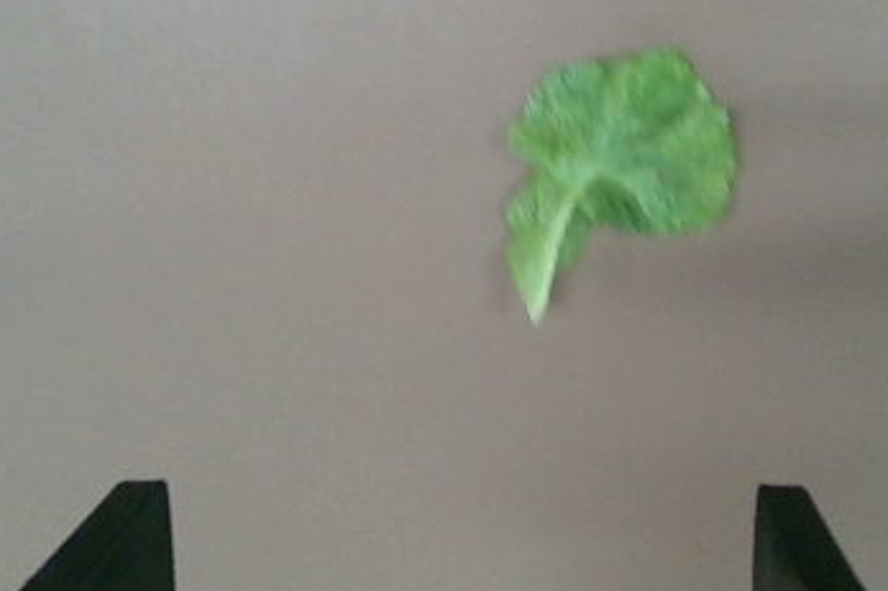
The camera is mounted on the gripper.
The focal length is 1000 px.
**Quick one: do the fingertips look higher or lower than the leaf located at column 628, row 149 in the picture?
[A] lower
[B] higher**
A

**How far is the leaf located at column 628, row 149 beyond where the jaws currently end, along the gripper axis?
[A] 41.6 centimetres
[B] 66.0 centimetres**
A

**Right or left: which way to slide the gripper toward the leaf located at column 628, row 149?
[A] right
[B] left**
A

